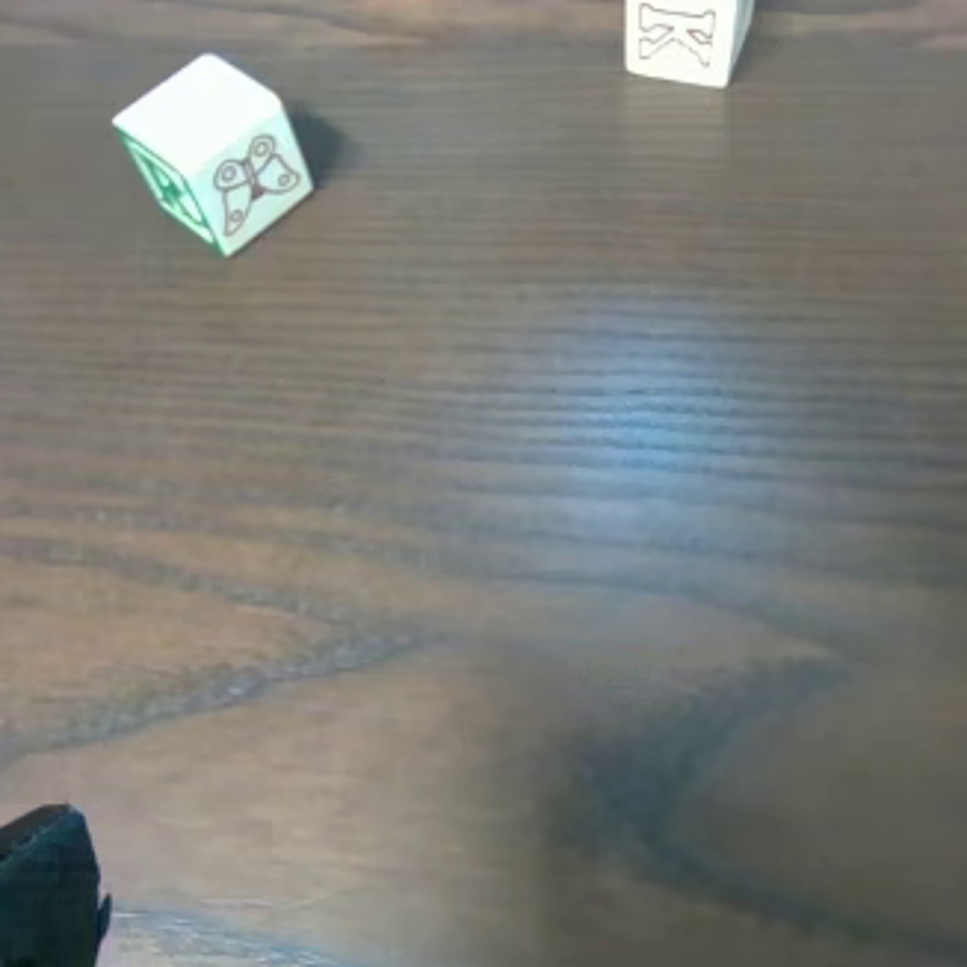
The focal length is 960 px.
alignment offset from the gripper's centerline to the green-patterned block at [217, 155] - Left by 7.7 cm; up by 5.8 cm.
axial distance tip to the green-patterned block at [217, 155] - 16.4 cm.
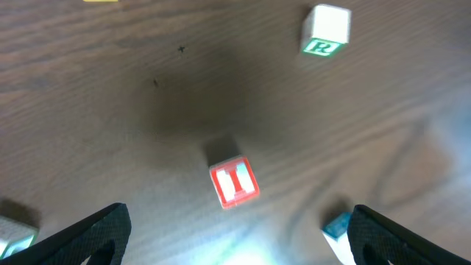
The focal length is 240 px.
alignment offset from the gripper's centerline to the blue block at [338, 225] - Right by 8.5 cm; down by 8.6 cm.
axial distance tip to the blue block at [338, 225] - 7.4 cm.
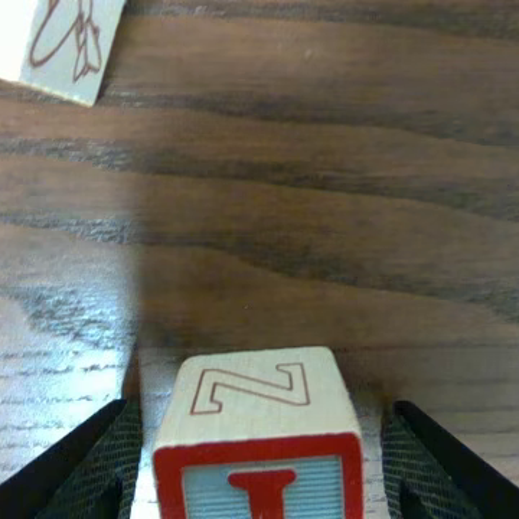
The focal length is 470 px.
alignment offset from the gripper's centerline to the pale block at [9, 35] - Left by 2.8 cm; up by 7.2 cm.
